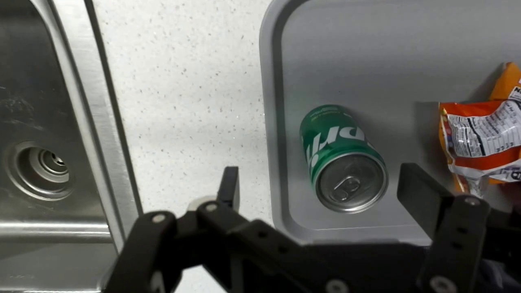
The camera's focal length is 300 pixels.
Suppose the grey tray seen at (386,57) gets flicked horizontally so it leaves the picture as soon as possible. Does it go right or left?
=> right
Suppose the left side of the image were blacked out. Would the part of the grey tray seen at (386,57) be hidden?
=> no
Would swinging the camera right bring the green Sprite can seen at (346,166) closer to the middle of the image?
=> yes
